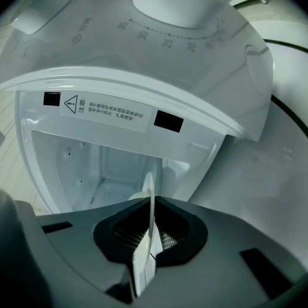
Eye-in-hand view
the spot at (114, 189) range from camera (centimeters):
36.2
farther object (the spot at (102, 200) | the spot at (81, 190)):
spot at (102, 200)
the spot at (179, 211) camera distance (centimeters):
6.9
